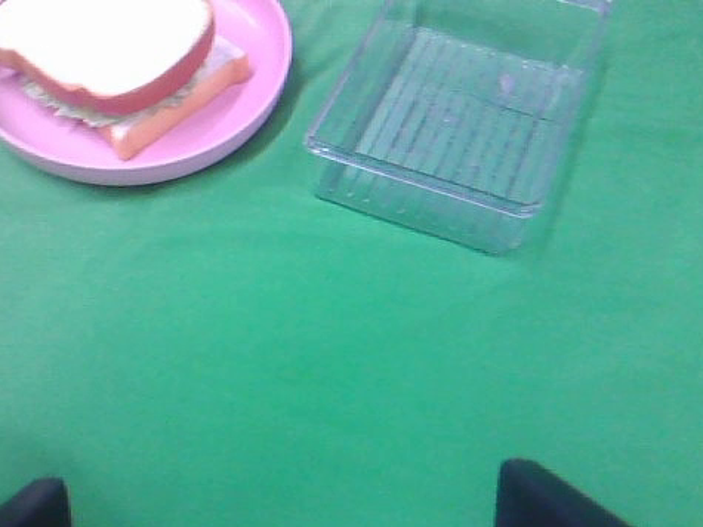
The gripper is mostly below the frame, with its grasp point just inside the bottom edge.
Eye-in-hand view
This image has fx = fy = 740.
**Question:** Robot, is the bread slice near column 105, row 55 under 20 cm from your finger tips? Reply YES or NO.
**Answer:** NO.

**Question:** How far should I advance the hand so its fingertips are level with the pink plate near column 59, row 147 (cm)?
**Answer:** About 36.3 cm along the axis.

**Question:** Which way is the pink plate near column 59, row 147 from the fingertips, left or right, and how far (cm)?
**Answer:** Approximately 12.1 cm left.

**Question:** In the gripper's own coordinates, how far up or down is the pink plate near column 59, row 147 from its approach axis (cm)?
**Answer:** Looks like 1.4 cm up.

